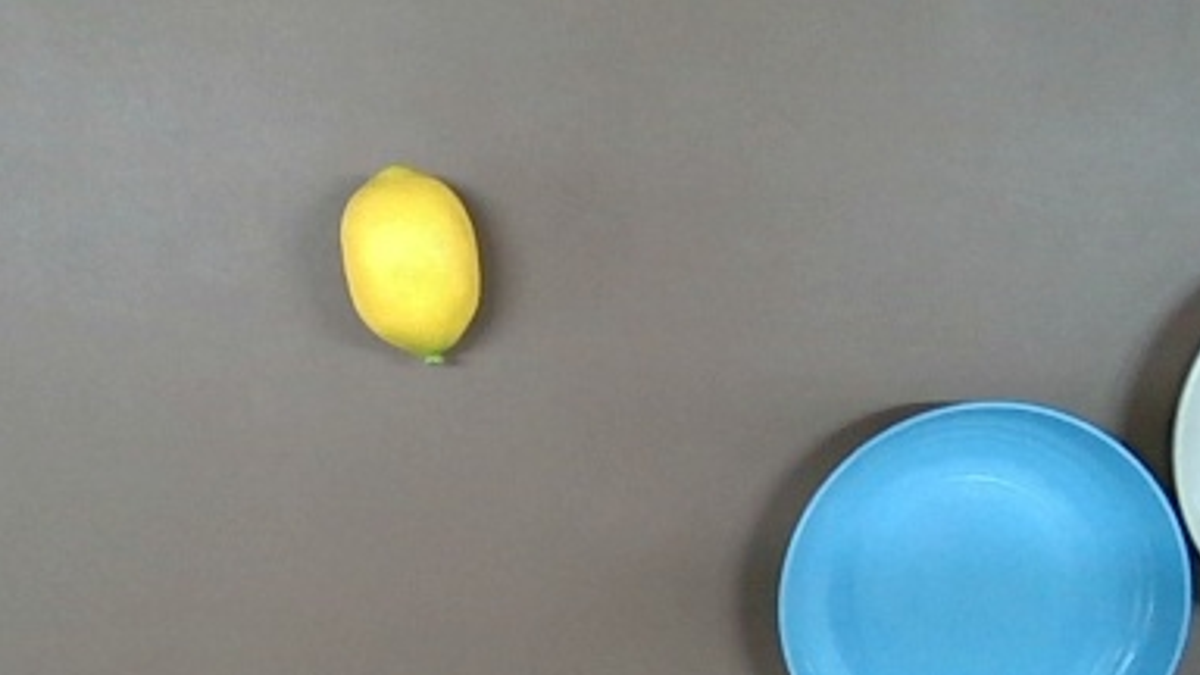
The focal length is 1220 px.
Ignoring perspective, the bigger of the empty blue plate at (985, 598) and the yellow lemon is the empty blue plate.
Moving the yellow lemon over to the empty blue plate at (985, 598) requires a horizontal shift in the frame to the right.
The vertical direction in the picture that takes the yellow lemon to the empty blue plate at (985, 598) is down.
